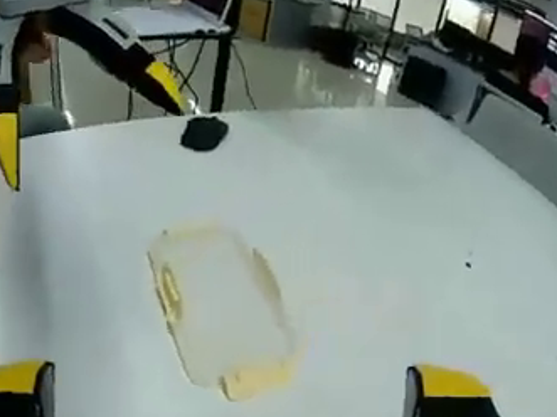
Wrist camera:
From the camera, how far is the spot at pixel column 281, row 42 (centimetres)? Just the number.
456.7
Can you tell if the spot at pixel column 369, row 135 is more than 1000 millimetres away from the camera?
no
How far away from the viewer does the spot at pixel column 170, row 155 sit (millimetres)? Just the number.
512
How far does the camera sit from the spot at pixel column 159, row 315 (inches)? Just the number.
11.8
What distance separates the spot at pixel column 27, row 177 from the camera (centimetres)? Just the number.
39.2
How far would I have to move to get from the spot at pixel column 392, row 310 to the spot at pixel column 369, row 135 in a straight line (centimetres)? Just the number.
47.4
